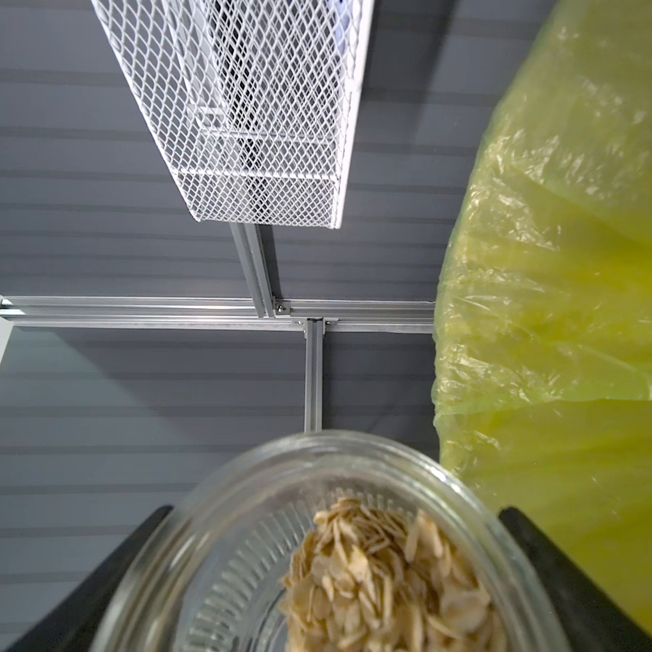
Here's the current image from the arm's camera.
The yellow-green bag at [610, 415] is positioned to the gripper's right.
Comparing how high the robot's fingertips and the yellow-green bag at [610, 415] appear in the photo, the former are lower.
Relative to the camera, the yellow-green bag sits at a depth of 18.8 cm.
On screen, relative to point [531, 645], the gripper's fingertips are higher.
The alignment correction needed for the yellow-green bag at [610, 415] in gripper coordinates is 13.6 cm to the right and 3.7 cm down.
